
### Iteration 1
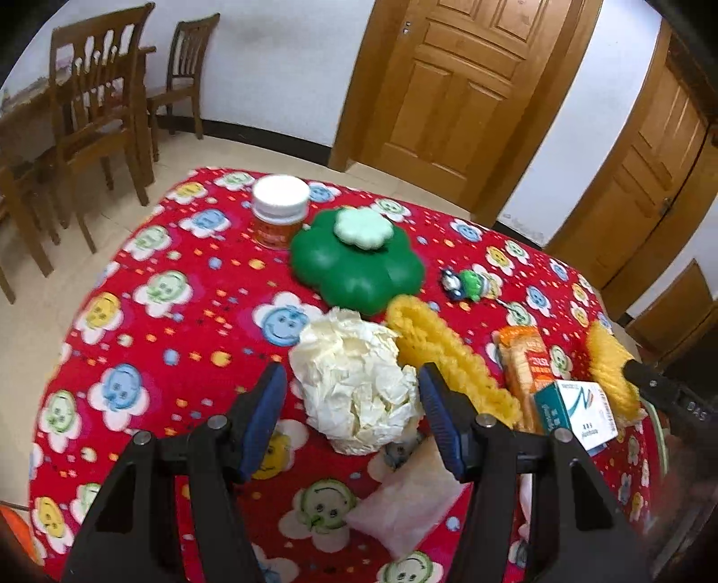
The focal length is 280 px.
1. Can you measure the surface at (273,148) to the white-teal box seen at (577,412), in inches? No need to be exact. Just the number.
70
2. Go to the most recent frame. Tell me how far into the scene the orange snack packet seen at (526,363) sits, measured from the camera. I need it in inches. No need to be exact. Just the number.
6

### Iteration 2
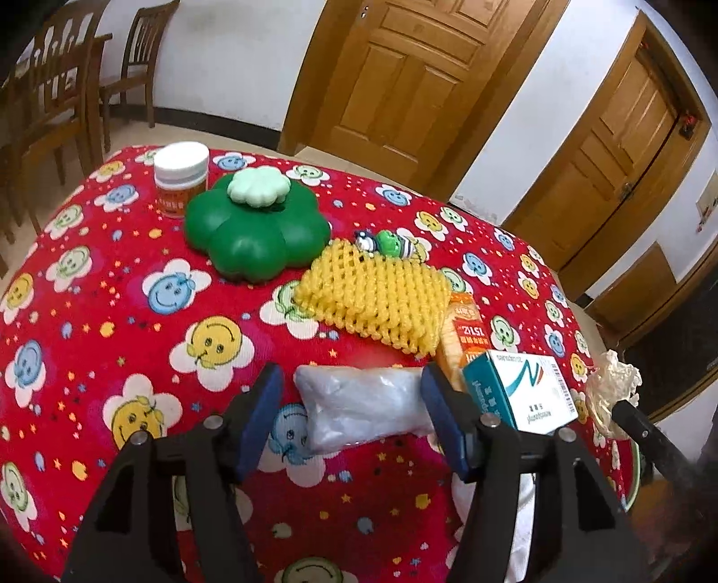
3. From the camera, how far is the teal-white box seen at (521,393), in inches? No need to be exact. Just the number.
4
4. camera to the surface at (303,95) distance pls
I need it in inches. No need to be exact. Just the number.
43
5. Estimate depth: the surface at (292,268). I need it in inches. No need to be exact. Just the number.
7
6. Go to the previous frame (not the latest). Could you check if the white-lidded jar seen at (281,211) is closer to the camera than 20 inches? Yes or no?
Yes.
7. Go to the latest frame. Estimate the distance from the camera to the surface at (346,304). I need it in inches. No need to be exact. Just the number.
6

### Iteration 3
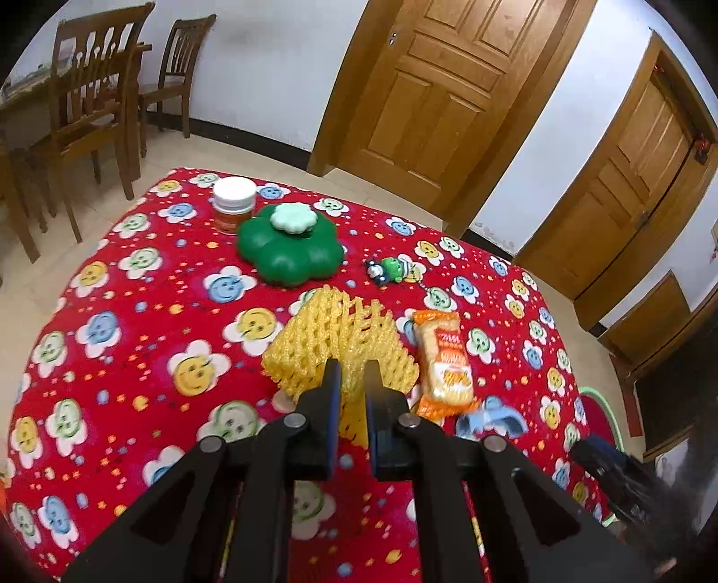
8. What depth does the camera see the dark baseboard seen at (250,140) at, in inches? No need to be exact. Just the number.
56

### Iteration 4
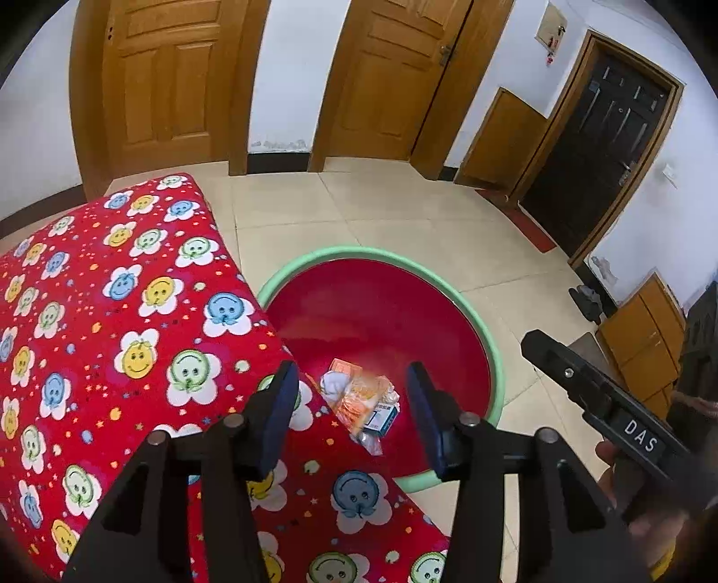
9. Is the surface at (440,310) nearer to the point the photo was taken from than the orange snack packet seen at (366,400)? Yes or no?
Yes.
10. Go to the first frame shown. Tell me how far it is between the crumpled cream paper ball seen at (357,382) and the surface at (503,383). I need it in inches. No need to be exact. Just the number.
5
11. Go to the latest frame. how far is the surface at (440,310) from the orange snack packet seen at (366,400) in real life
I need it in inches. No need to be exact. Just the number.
7
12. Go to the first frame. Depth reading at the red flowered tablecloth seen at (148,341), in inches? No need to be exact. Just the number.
5
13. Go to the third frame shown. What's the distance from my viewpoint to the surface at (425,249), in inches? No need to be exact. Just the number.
12
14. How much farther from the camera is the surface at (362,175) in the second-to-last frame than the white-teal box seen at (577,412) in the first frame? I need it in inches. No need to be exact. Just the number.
59
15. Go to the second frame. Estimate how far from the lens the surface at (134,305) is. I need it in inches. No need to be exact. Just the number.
4
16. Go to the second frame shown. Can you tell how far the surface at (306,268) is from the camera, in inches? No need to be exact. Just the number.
7
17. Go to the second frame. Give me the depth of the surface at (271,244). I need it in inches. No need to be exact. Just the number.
6
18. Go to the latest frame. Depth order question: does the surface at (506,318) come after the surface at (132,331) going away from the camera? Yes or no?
Yes.
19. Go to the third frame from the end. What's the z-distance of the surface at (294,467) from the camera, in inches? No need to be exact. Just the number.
4
